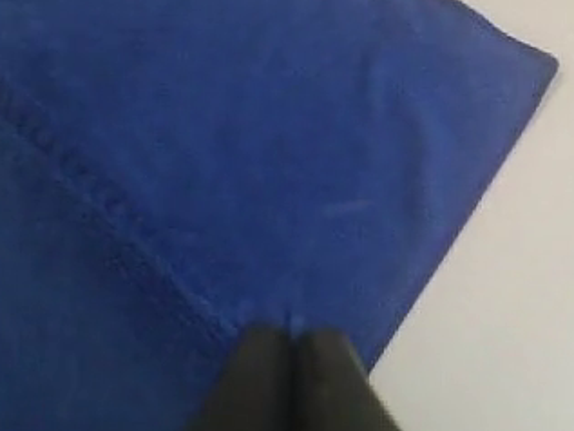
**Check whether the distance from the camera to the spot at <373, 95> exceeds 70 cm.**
nope

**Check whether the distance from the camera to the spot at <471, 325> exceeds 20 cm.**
yep

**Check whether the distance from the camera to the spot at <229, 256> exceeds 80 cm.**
nope

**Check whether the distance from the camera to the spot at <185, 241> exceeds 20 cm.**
yep

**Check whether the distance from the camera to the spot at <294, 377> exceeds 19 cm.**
nope

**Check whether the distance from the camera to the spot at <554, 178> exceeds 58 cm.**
nope

